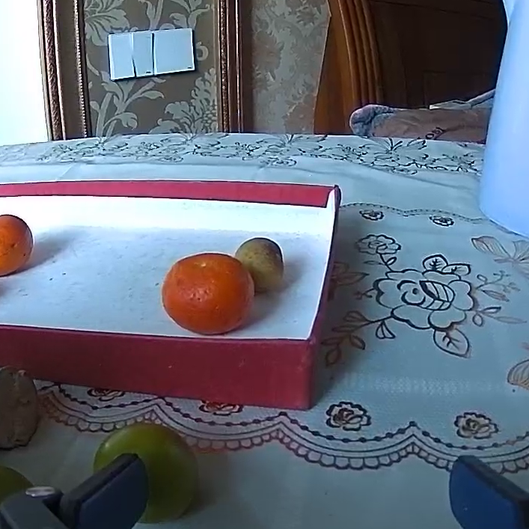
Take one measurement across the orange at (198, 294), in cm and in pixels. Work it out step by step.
Physical span ≈ 4.5 cm
Edges: (161, 294), (254, 294)
Span in the image = 254 - 161 = 93 px
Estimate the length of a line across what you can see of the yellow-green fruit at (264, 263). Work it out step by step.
Physical span ≈ 3.0 cm
Edges: (250, 239), (279, 287)
Span in the image = √((279 - 250)² + (287 - 239)²) = 56 px
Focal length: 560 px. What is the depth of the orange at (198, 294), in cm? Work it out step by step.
Distance from the camera = focal length · physical span / span in the image = 560 · 4.5 / 93 = 27.1 cm
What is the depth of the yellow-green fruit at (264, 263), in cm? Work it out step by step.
Distance from the camera = focal length · physical span / span in the image = 560 · 3.0 / 56 = 30.0 cm
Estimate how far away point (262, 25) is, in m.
1.113
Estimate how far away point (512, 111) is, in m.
0.382
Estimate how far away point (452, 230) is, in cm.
38.8
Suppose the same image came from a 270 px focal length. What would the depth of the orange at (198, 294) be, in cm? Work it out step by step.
Distance from the camera = focal length · physical span / span in the image = 270 · 4.5 / 93 = 13.1 cm
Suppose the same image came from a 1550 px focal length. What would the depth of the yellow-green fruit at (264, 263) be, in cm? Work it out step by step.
Distance from the camera = focal length · physical span / span in the image = 1550 · 3.0 / 56 = 83.0 cm
